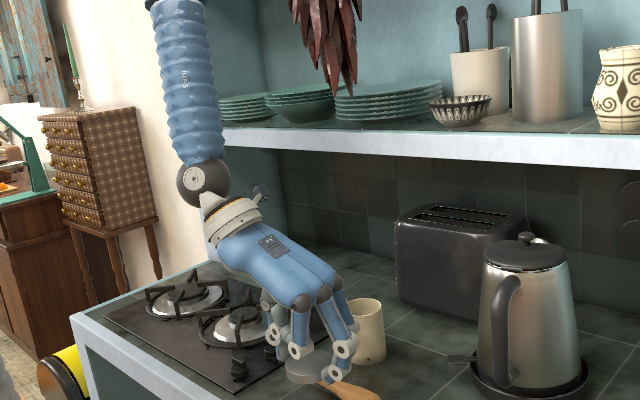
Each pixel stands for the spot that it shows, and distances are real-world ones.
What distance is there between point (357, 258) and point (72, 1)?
1816mm

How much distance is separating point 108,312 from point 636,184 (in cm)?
116.9

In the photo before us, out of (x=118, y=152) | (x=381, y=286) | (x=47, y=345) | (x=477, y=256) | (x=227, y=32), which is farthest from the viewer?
(x=47, y=345)

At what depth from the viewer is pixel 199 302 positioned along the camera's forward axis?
1307 millimetres

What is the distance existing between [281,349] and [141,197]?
1.634m

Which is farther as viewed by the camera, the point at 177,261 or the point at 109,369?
the point at 177,261

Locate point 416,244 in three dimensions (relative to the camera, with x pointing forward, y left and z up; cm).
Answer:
(112.3, -19.4, -9.0)

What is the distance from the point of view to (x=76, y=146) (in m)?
2.207

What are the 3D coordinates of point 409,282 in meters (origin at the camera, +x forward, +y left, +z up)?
(1.163, -0.187, -0.172)

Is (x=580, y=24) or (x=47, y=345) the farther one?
(x=47, y=345)

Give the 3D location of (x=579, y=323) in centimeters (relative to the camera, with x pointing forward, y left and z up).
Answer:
(104.2, -48.5, -23.1)

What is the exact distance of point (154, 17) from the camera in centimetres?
85.0

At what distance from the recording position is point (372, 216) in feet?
4.815

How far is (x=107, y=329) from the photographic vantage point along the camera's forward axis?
1.264 m

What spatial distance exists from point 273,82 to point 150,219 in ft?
3.419

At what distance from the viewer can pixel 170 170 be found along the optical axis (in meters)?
2.215

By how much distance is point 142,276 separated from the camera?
2701mm

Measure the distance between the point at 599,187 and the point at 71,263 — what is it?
236.0 cm

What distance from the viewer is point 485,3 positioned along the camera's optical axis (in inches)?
43.24

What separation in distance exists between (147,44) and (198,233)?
73.9cm

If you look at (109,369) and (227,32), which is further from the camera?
(227,32)

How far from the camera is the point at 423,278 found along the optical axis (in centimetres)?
113.1

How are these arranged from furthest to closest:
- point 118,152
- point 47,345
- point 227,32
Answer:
point 47,345 → point 118,152 → point 227,32
